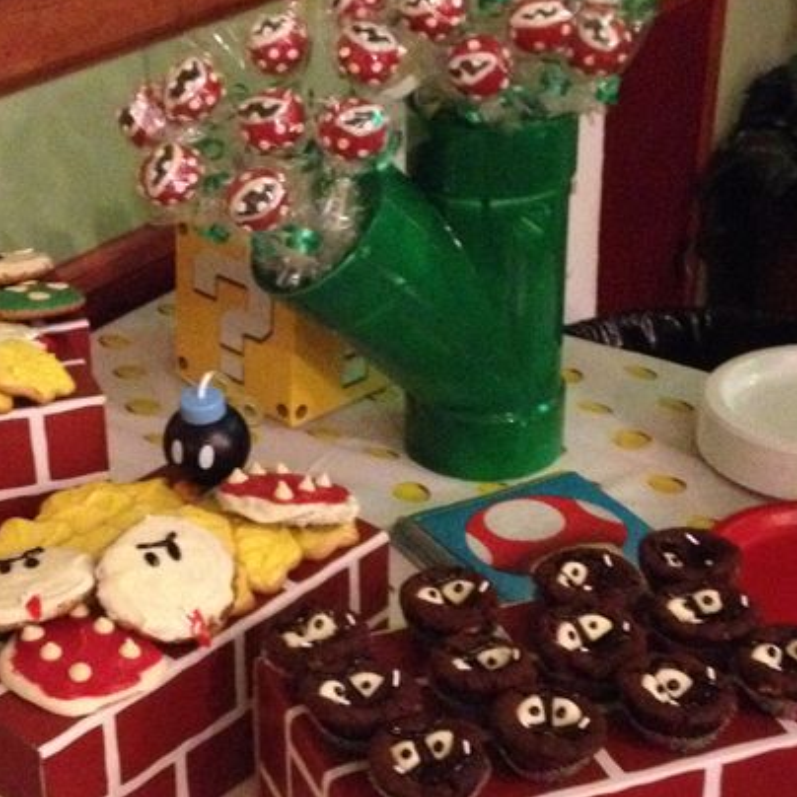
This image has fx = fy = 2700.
The green pvc pipe is approximately 0.23 m in width.
The red and white mushroom cookie seen at column 77, row 663 appears at a camera distance of 1.68 m.
Taking depth into account, the red and white mushroom cookie seen at column 77, row 663 and the green pvc pipe seen at column 464, row 294 are 0.52 m apart.
The longest visible dimension of the yellow cardboard block seen at column 259, row 338 is 0.18 m.
